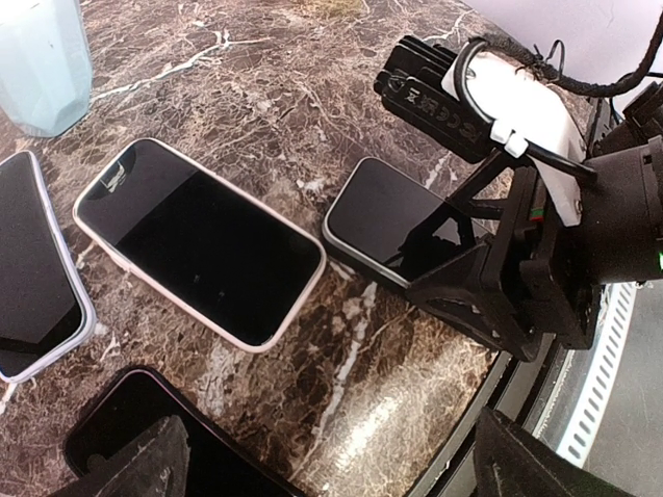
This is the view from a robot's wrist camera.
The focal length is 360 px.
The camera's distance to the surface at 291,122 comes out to 25.4 centimetres.
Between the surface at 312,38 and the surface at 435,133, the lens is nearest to the surface at 435,133.
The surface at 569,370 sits 22.2 centimetres from the camera.
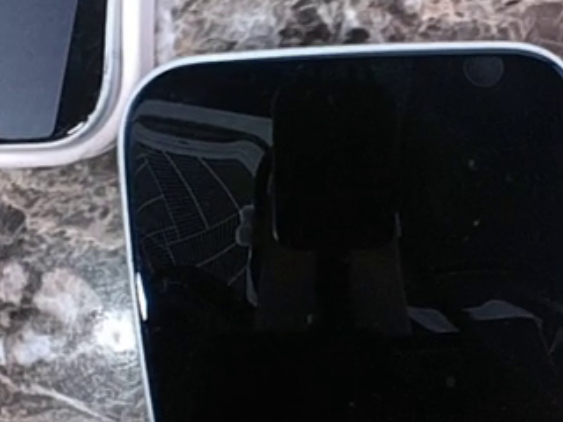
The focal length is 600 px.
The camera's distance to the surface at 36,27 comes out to 9.6 centimetres.
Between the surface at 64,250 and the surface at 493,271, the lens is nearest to the surface at 493,271.
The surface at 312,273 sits 9.2 centimetres from the camera.
